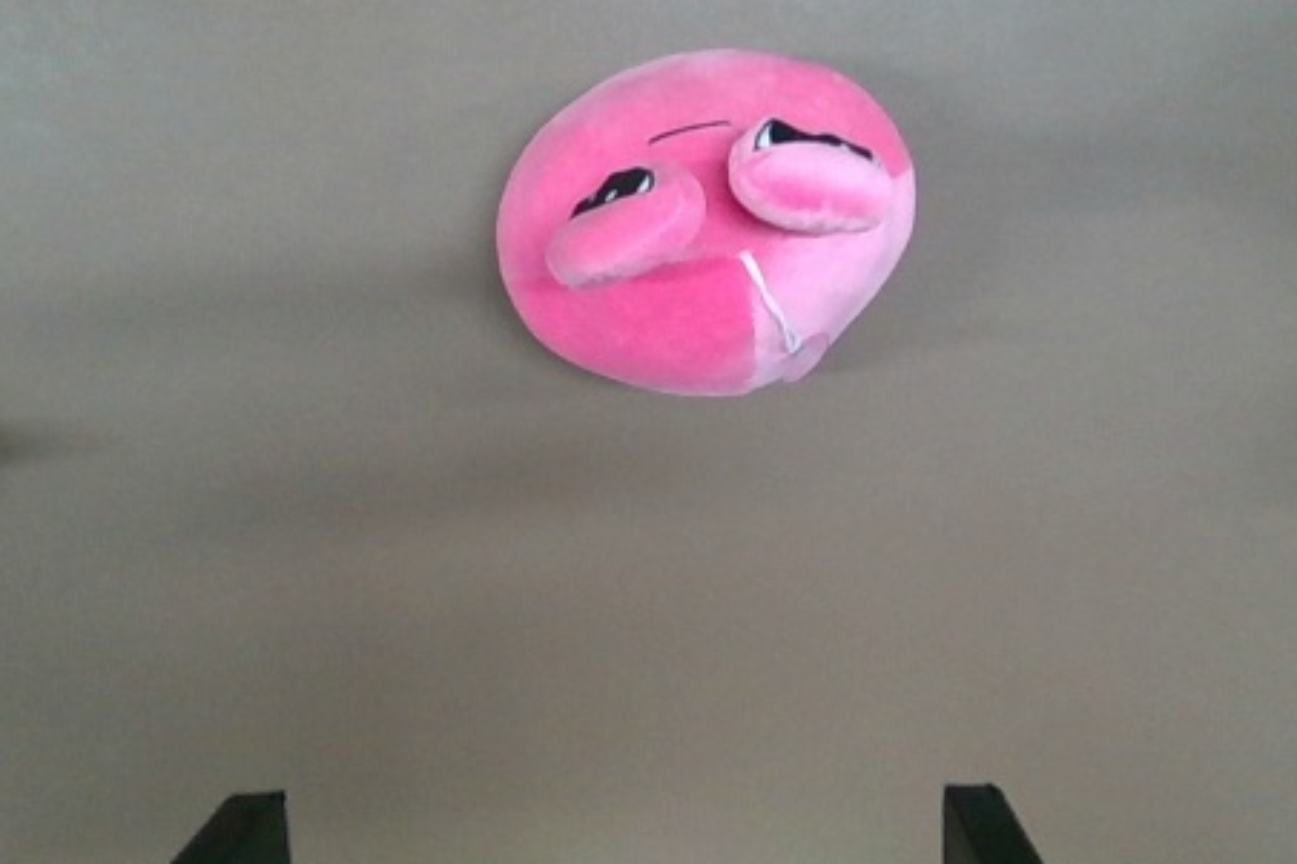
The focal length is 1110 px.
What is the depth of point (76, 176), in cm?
57.3
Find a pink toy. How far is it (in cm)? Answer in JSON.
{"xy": [704, 213], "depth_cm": 42.7}
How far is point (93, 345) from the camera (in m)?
0.60
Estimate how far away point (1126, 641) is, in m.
0.64
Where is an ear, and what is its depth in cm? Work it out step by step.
Location: (802, 182)
Edges: (731, 159), (888, 206)
Span in the image = √((888 - 731)² + (206 - 159)²) = 164 px
Actual span ≈ 5.8 cm
Distance = focal length × actual span / span in the image = 1110 × 5.8 / 164 = 39.3 cm
